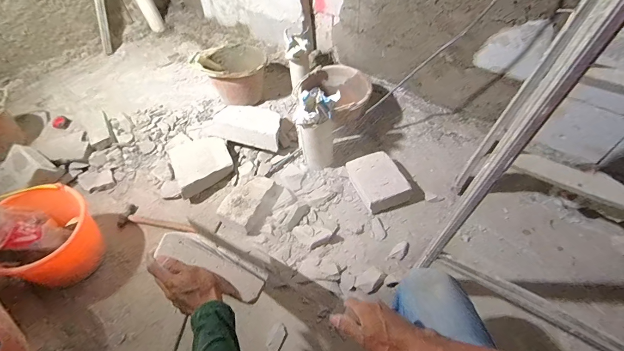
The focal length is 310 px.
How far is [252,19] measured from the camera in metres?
1.602

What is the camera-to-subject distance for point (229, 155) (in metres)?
1.188

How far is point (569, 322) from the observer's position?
0.623 m

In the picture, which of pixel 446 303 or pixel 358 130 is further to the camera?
pixel 358 130

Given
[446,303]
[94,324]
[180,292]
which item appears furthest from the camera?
[94,324]

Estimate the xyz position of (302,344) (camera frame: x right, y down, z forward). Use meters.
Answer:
(-0.024, 0.451, 0.838)

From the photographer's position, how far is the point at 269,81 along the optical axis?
1583mm

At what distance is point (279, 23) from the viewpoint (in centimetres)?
151.5

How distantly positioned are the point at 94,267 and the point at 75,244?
0.093 meters

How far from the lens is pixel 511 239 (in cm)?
97.9

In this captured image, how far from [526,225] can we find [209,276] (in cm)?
99.1

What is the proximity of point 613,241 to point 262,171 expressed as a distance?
1.138 meters

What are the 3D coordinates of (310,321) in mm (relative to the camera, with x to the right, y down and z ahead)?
(-3, 405, 871)

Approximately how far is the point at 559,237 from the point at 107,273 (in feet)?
4.685

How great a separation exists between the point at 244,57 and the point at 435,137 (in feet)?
2.985

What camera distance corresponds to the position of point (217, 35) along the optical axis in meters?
1.828

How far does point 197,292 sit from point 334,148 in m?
0.836

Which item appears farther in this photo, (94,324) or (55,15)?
(55,15)

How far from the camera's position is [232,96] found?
1.356 meters

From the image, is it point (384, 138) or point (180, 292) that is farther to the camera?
point (384, 138)

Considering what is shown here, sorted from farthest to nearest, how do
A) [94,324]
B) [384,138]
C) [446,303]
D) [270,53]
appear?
[270,53], [384,138], [94,324], [446,303]

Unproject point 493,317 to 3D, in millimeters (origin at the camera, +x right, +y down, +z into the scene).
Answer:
(498, 391, 863)

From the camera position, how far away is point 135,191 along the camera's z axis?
1193 mm
